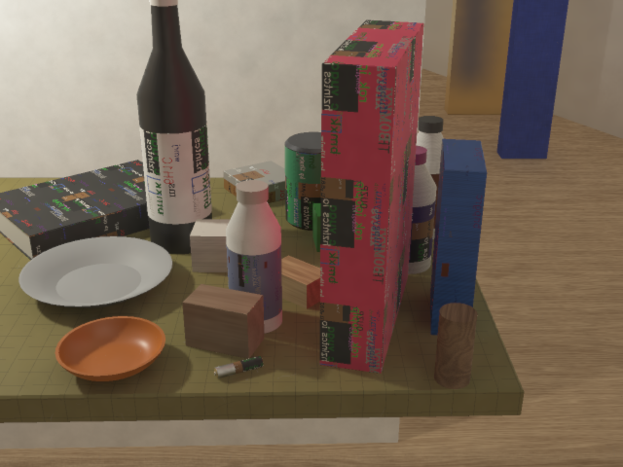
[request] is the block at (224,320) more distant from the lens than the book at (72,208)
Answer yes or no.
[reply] no
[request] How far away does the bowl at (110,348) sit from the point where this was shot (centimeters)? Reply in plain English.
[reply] Maybe 74.8 centimetres.
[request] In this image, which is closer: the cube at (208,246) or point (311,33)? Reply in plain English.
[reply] The cube at (208,246), it seems.
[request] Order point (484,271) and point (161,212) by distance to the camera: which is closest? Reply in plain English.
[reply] I'd say point (161,212).
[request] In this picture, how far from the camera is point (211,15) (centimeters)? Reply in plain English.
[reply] Close to 130.7 centimetres.
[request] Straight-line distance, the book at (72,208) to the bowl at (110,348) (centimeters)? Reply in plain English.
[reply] I get 28.1 centimetres.
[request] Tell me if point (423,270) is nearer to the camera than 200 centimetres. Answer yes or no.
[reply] yes
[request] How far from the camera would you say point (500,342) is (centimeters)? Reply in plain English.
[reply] Depth: 76.3 centimetres.
